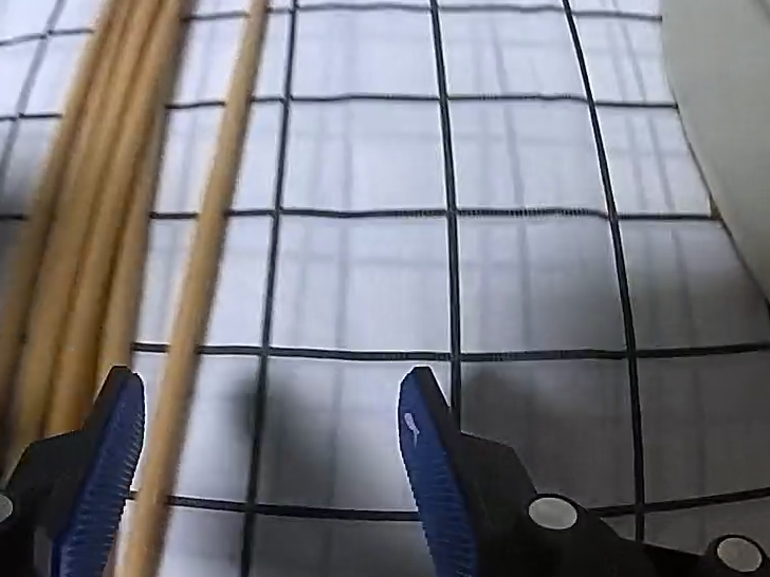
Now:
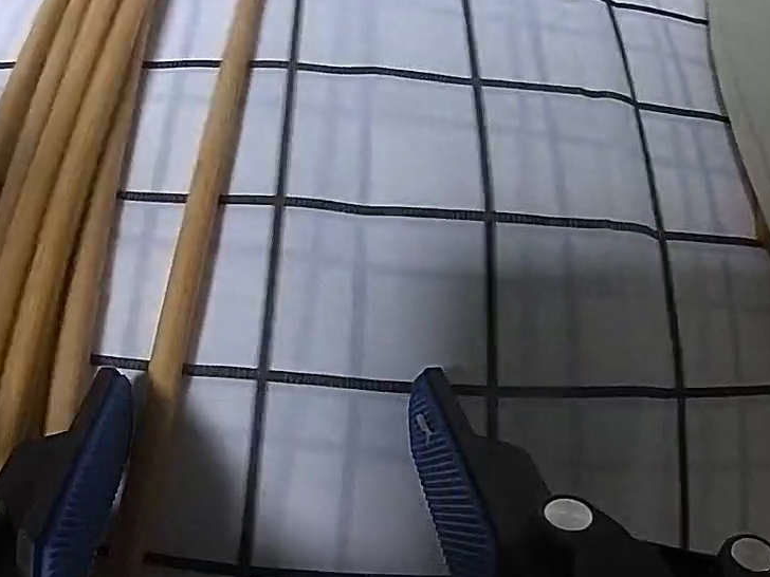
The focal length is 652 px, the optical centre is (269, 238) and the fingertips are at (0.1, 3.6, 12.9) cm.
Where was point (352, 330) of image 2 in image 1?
[338, 312]
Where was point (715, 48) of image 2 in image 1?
[666, 43]
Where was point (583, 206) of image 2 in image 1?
[539, 198]
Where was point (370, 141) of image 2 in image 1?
[353, 157]
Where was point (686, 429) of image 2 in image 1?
[640, 388]
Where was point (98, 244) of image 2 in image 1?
[133, 255]
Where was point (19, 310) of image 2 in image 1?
[71, 311]
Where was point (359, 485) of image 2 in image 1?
[346, 437]
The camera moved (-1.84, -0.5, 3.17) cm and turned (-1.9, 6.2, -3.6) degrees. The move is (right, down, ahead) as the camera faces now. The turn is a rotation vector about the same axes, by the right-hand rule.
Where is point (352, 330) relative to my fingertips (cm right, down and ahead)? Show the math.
Match in image 1: (338, 312)
Lens distortion: small
Corrected for the turn = (338, 312) rotated by (1.9, -6.2, 3.6) degrees = (263, 292)
Disparity in x = 263 - 352 = -89 px
Pixels from centre = 263 - 269 = -6 px
Depth = (focal length * move right - pixels from centre * move ahead) / disparity = (652 * (-1.84) - (-6) * 3.17) / (-89) = (-1199.68 - (-19.02)) / (-89) = -1180.66 / (-89) = 13.3 cm
Right of the camera = (x - centre x) * depth / focal length = (352 - 269) * 13.3 / 652 = 1.7 cm
Down from the camera = (y - centre y) * depth / focal length = (330 - 238) * 13.3 / 652 = 1.9 cm
From the fingertips = (right, down, depth) - fingertips = (1.7, 1.9, 13.3) - (0.1, 3.6, 12.9) = (1.6, -1.7, 0.4) cm
Between the fingers? maybe
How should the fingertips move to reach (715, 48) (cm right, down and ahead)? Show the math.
Match in image 1: (666, 43)
Lens distortion: too large to triangulate
Estimated depth ~ 14.8 cm
Right of the camera ~ 12.7 cm
Down from the camera ~ -5.4 cm
From the fingertips = (right, down, depth) - fingertips = (12.7, -5.4, 14.8) - (0.1, 3.6, 12.9) = (12.6, -9.0, 1.9) cm
Between the fingers? no
